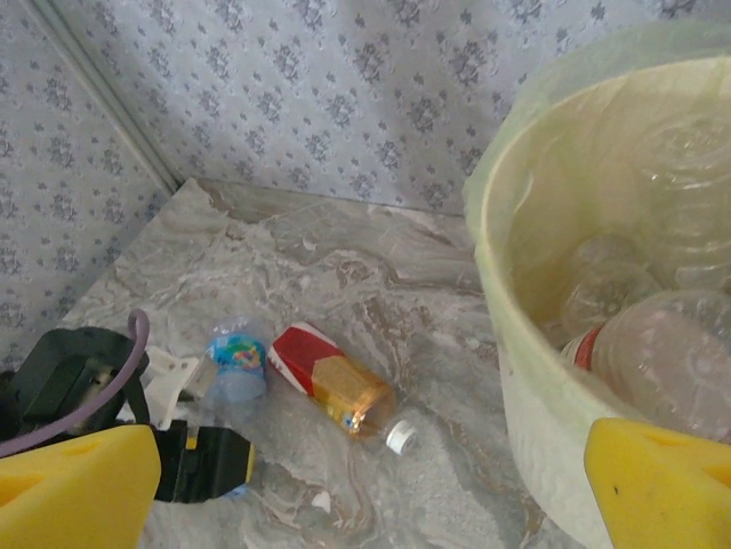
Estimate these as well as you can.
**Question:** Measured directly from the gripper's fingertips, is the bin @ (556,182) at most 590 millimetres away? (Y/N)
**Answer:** Y

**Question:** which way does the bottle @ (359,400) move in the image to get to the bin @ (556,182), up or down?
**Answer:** up

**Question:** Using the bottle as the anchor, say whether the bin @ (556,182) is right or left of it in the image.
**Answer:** right

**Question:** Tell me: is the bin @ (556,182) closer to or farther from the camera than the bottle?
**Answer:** closer

